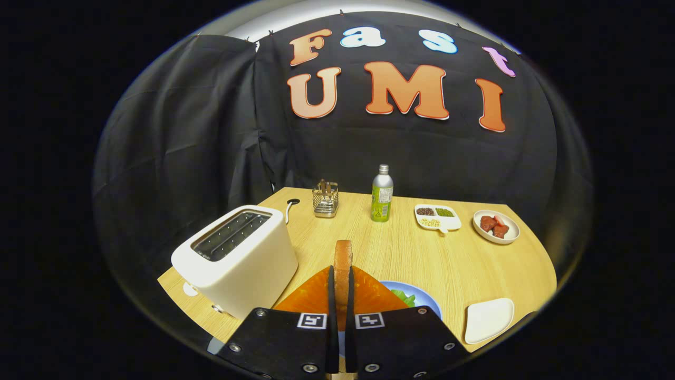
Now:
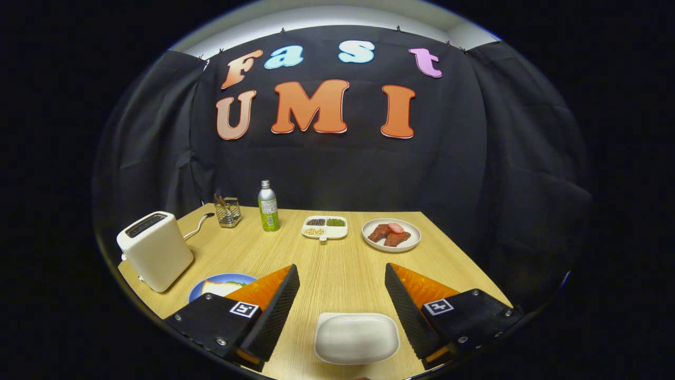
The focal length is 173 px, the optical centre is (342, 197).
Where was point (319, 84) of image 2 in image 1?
[414, 67]
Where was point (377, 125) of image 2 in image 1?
[475, 116]
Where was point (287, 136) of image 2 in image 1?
[384, 118]
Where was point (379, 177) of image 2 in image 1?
[476, 168]
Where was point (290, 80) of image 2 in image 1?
[380, 60]
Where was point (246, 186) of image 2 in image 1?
[330, 169]
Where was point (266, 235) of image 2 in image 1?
[377, 226]
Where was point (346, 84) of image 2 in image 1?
[442, 72]
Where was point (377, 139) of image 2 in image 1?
[476, 129]
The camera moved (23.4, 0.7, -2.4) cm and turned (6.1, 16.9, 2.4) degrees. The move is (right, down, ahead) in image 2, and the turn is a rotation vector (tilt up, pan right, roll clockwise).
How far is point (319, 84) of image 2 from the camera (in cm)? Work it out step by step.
In image 1: (414, 67)
Lens distortion: too large to triangulate
Depth: about 65.0 cm
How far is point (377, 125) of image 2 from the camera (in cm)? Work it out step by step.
In image 1: (475, 116)
Lens distortion: too large to triangulate
Depth: about 71.9 cm
